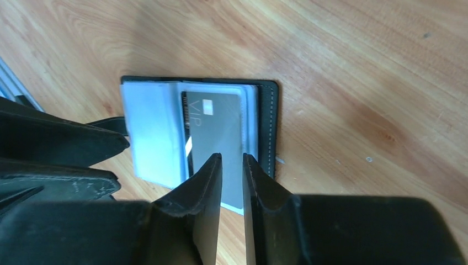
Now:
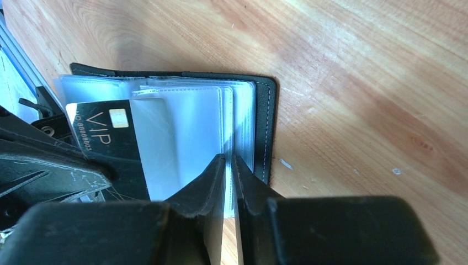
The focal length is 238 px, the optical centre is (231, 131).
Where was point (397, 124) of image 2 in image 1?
[368, 121]
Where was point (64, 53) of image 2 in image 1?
[53, 62]
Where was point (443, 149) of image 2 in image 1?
[402, 139]
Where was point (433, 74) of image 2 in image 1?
[392, 82]
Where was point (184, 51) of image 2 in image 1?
[186, 62]
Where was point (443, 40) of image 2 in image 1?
[397, 58]
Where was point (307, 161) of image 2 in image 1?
[297, 156]
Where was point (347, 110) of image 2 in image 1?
[329, 111]
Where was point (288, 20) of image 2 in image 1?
[281, 39]
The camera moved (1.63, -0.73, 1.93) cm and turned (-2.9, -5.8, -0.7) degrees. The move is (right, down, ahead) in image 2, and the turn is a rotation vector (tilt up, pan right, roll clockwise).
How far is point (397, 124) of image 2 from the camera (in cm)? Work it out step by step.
Same point in image 1: (368, 121)
Lens distortion: small
With the camera's turn undone = (368, 121) rotated by (2.9, 5.8, 0.7) degrees = (403, 110)
Parallax in y = 110 - 124 = -14 px
Pixels from centre = 110 - 131 = -21 px
Depth = (focal length * move down - pixels from centre * move ahead) / parallax = (238 * (-0.73) - (-21) * 1.93) / (-14) = (-173.74 - (-40.53)) / (-14) = -133.21 / (-14) = 9.5 cm
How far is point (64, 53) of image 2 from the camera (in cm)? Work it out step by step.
Same point in image 1: (53, 62)
Lens distortion: small
With the camera's turn undone = (53, 62) rotated by (2.9, 5.8, 0.7) degrees = (87, 52)
Parallax in x = 87 - 64 = 23 px
Pixels from centre = 87 - 231 = -144 px
Depth = (focal length * move right - pixels from centre * move ahead) / parallax = (238 * 1.63 - (-144) * 1.93) / 23 = (387.94 - (-277.92)) / 23 = 665.86 / 23 = 29.0 cm
